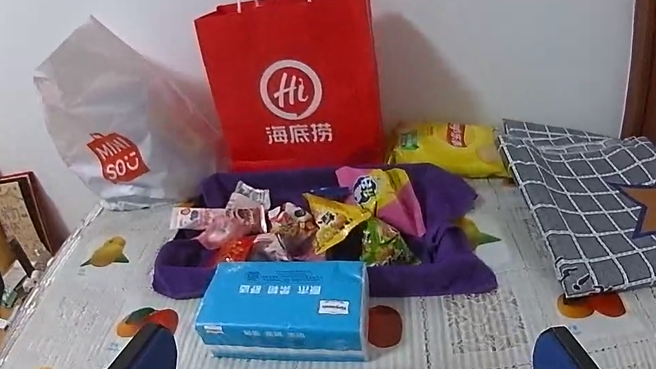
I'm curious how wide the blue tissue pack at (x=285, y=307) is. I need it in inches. approx. 4 in
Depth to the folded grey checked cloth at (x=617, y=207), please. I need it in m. approx. 0.49 m
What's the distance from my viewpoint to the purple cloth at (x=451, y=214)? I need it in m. approx. 0.50 m
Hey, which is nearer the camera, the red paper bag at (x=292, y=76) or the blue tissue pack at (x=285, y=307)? the blue tissue pack
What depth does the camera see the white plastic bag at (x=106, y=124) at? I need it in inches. approx. 20 in
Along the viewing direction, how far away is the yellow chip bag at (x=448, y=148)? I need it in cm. approx. 60 cm
